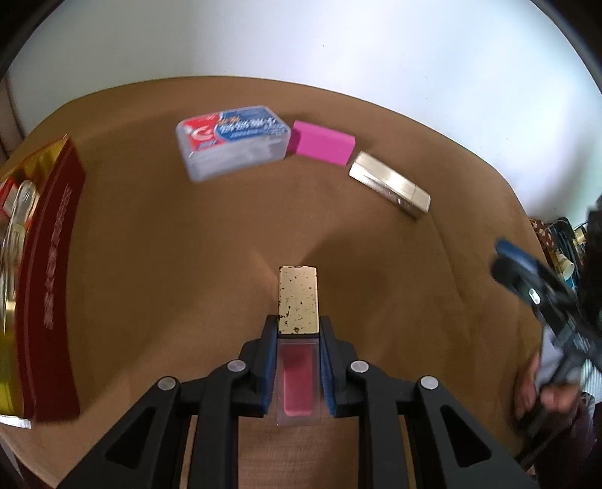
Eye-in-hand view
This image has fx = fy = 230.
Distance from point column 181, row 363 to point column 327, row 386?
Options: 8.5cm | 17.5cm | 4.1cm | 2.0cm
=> 8.5cm
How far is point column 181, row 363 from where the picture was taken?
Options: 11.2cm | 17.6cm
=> 11.2cm
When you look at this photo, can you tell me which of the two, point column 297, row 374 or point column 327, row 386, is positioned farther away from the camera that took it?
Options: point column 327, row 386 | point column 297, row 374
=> point column 297, row 374
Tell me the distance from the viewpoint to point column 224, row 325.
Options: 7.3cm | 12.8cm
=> 12.8cm
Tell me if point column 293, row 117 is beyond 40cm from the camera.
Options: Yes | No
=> No
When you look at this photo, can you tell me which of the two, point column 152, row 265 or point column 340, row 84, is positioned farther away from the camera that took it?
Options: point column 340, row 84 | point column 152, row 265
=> point column 340, row 84
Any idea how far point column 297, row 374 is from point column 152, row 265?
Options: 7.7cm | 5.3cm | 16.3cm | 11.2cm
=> 11.2cm
